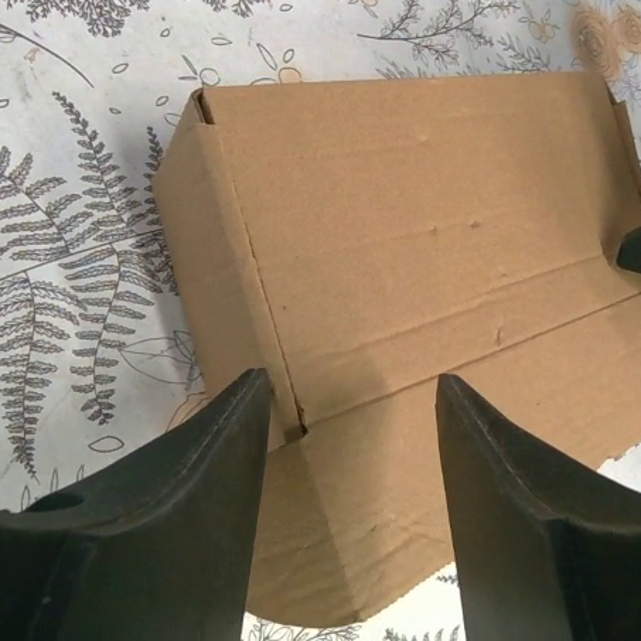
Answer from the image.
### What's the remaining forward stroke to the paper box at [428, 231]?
5.4 centimetres

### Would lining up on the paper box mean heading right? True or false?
true

